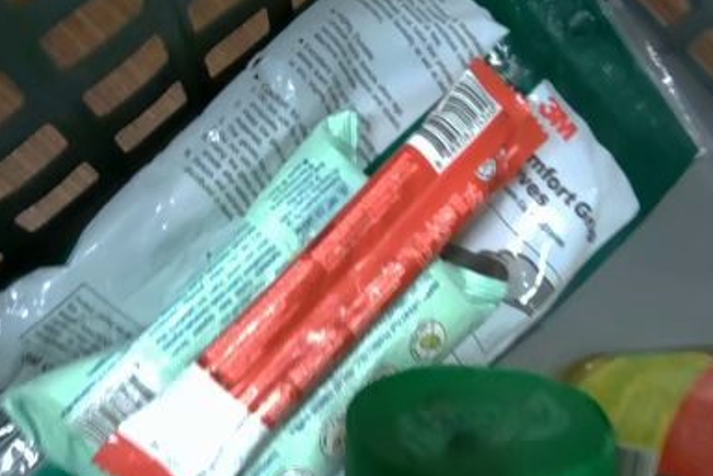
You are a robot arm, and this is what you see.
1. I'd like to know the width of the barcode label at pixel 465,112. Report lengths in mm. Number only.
13
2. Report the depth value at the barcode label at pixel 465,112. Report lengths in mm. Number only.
174
